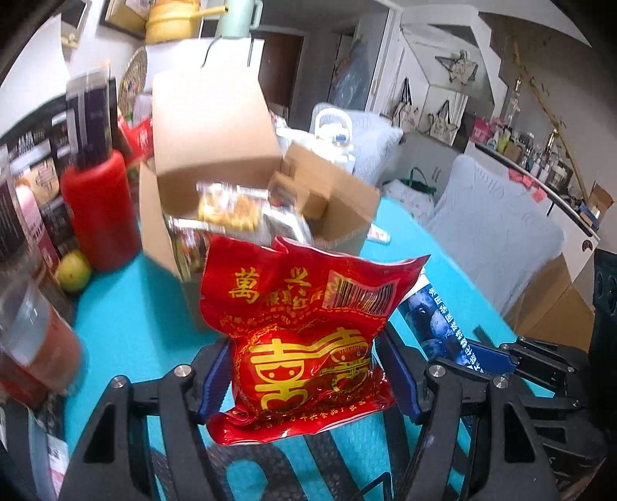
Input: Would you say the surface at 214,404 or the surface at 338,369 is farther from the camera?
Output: I think the surface at 338,369.
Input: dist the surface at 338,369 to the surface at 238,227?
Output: Straight line: 20.4cm.
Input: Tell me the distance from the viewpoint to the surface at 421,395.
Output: 6.2cm or so.
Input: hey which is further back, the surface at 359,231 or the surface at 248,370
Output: The surface at 359,231, I'd say.
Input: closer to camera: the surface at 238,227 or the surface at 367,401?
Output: The nearer one is the surface at 367,401.
